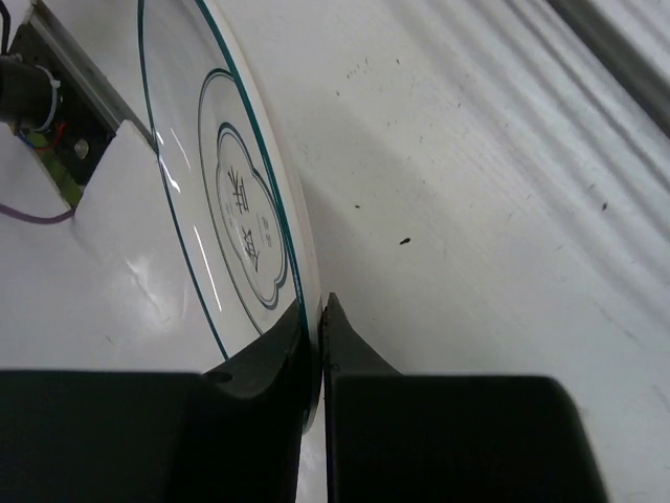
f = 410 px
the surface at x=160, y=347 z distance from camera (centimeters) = 38.6
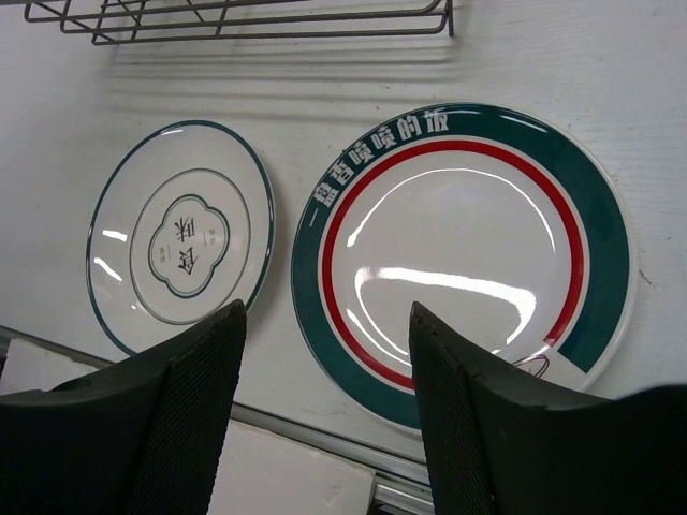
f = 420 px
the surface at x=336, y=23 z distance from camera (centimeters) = 32.9
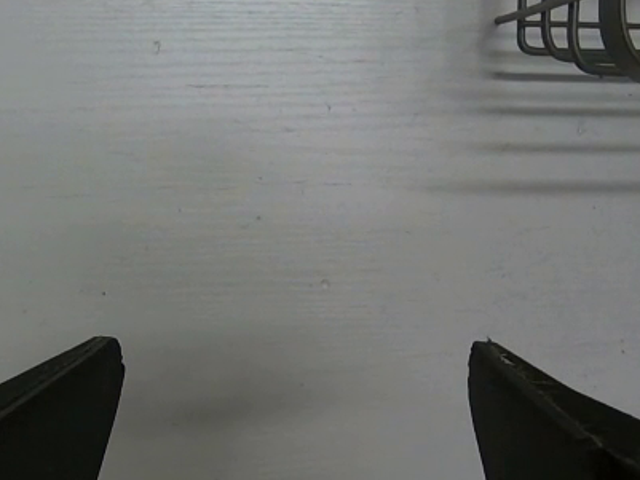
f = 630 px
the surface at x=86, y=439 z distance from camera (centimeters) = 12.6
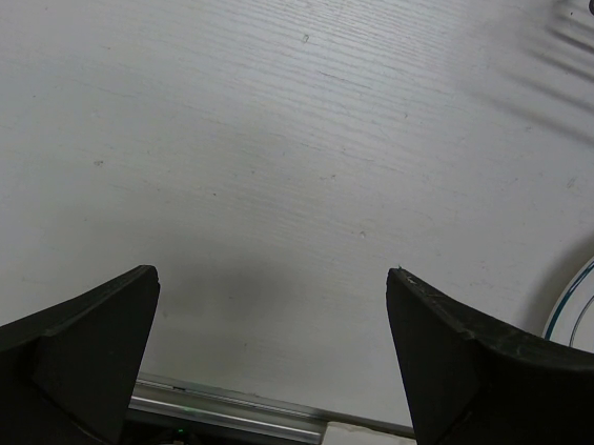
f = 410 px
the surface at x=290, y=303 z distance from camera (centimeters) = 27.8
